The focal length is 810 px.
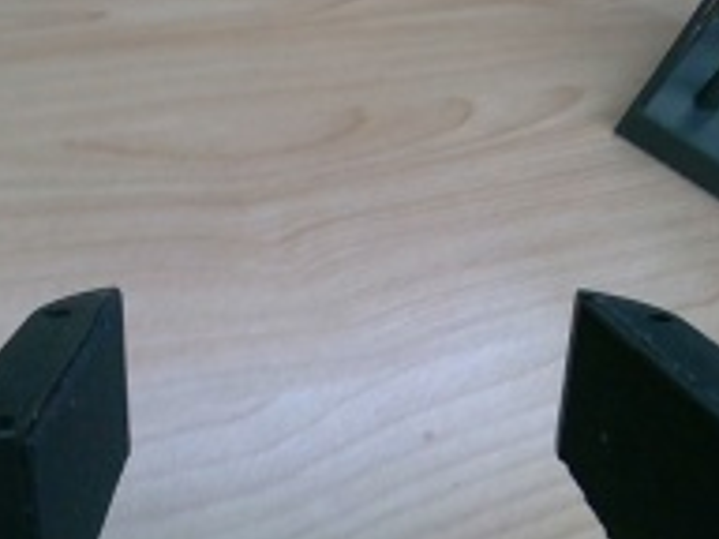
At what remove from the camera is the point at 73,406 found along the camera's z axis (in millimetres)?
80

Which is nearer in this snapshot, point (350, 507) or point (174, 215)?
point (350, 507)

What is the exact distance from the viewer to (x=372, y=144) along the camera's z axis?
27.0 cm

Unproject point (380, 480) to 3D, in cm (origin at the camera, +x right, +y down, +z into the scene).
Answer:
(0.5, 5.3, 20.2)

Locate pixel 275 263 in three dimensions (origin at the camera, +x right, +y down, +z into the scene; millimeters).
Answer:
(-25, -2, 231)

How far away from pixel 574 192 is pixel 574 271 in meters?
0.04

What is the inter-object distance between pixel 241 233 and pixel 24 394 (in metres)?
0.16

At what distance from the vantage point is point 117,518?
177 millimetres

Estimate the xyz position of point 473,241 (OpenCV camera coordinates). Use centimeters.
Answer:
(3.4, -0.9, 25.8)

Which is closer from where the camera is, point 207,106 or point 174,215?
point 174,215

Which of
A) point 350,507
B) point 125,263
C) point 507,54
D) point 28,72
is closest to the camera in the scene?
point 350,507

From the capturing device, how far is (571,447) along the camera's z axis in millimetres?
106

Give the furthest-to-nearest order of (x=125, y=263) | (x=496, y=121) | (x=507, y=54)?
(x=507, y=54)
(x=496, y=121)
(x=125, y=263)

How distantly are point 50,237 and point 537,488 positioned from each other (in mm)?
145

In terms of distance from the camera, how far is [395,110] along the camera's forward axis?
28.2 centimetres

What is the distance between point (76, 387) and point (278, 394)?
128 mm

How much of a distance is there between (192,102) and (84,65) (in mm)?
37

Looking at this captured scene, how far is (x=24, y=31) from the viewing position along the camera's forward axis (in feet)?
0.84

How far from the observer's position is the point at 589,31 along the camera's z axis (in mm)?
343

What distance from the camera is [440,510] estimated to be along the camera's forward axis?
20.2 centimetres

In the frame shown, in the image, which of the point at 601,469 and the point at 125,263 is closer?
the point at 601,469

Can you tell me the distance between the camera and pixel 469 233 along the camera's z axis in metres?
0.26

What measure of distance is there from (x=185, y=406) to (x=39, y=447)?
0.427 feet
